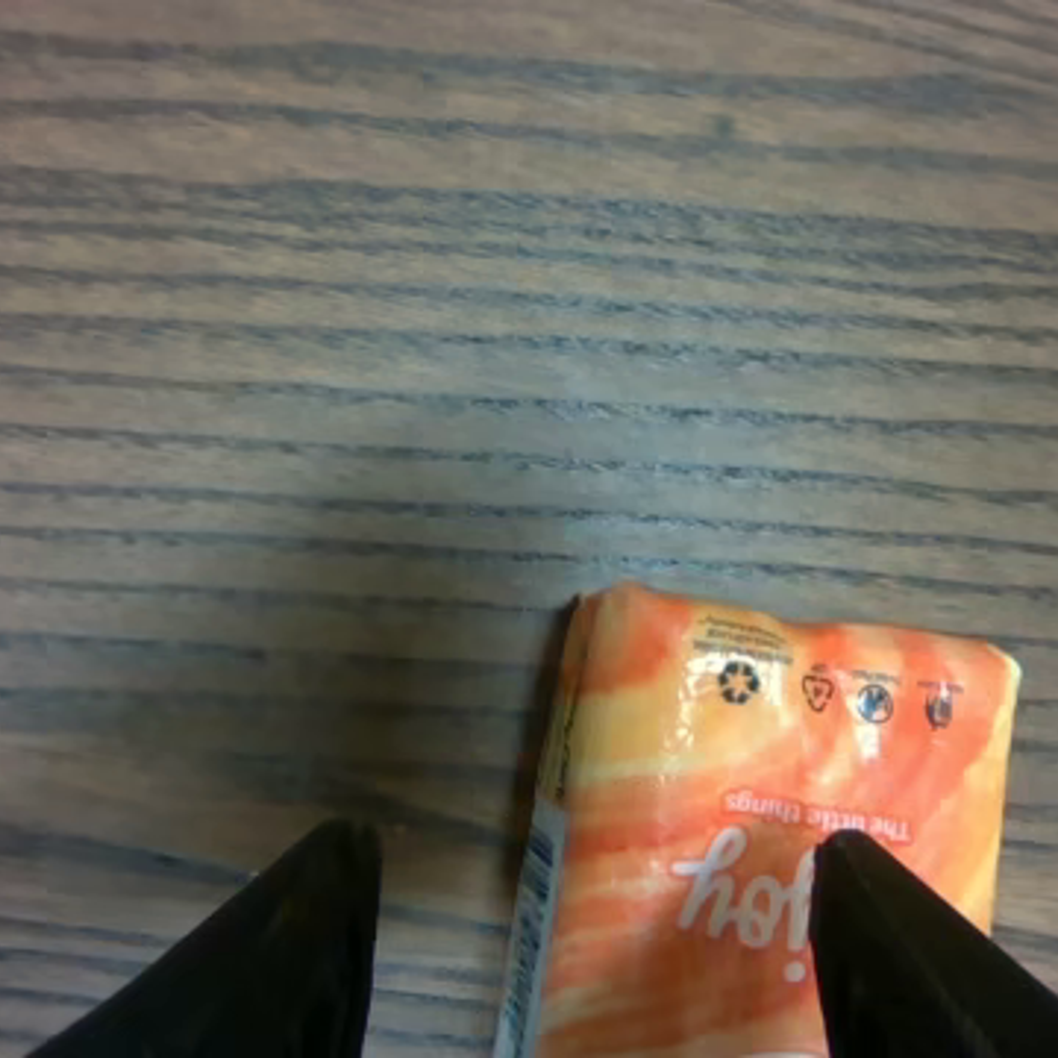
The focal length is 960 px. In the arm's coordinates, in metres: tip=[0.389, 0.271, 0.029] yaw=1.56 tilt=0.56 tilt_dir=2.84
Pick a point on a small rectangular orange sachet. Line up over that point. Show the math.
Small rectangular orange sachet: at (759, 733)
Where the gripper would land: (589, 857)
Gap right in the image ~ 0.018 m
Gap up in the image ~ 0.013 m
Image right, in the arm's axes = (cos(yaw), sin(yaw)) = (cos(1.56), sin(1.56)) = (0.011, 1.000)
Image up, in the arm's axes = (-sin(yaw), cos(yaw)) = (-1.000, 0.011)
Move = gap right * image right + gap up * image up = 0.018 * (0.011, 1.000) + 0.013 * (-1.000, 0.011) = (-0.013, 0.018) m
New position = tip + move = (0.389, 0.271) + (-0.013, 0.018) = (0.376, 0.289) m
Distance to move = sqrt((-0.013)**2 + 0.018**2) = 0.022 m
Already lined up (within 0.02 m)? 0.022 >= 0.02, so no
